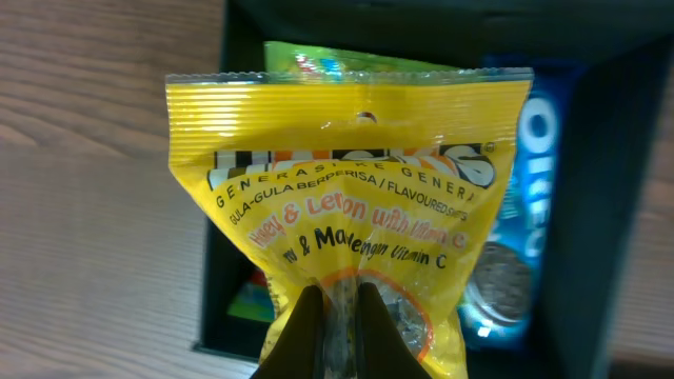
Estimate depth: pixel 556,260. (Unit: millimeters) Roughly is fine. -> Looks like 199 millimeters.
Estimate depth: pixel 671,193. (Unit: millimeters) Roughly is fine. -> Looks like 214 millimeters.
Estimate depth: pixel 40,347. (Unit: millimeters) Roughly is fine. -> Looks like 286 millimeters.
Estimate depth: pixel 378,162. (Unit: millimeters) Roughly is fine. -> Looks like 102 millimeters.
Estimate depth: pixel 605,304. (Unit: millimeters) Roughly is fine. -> Looks like 155 millimeters.
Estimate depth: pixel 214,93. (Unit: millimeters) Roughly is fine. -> Looks like 100 millimeters.
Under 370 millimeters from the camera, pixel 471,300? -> yep
